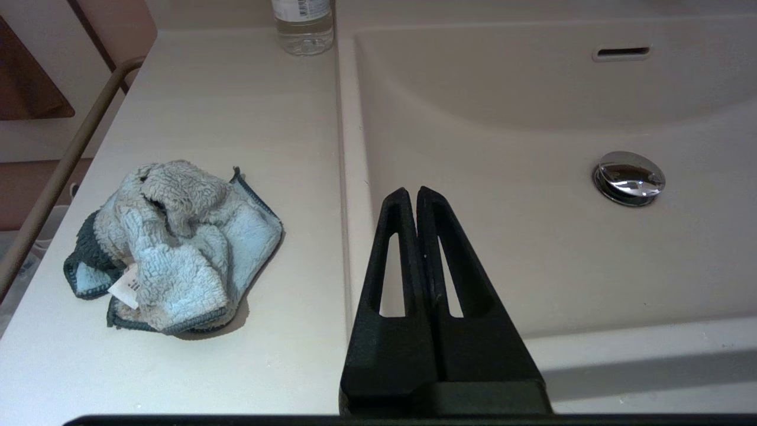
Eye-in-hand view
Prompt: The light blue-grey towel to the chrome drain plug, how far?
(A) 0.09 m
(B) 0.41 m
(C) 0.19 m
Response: (B) 0.41 m

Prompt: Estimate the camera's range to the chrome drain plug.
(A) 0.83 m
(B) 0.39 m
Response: (B) 0.39 m

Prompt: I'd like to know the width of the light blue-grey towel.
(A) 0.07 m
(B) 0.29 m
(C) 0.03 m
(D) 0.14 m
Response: (D) 0.14 m

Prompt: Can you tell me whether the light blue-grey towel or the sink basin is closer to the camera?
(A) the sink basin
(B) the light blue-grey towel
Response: (B) the light blue-grey towel

